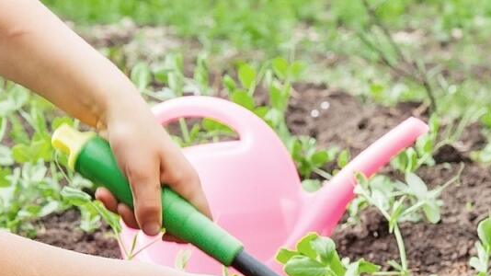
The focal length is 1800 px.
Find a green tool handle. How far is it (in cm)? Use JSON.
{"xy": [117, 183], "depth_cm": 131.4}
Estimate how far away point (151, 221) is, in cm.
129.3
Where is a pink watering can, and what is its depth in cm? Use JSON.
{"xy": [262, 185], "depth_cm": 146.7}
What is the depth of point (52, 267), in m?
1.097
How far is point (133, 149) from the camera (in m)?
1.303
